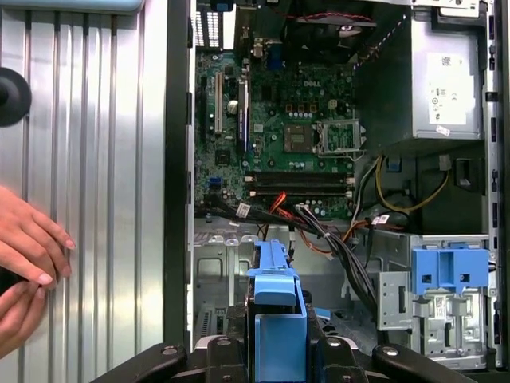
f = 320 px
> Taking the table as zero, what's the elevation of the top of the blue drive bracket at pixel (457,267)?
16.8 centimeters
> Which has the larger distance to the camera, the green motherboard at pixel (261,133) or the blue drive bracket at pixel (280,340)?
The green motherboard
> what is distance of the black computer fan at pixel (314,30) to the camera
35.7 centimeters
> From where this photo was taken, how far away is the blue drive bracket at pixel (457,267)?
32.6 centimeters
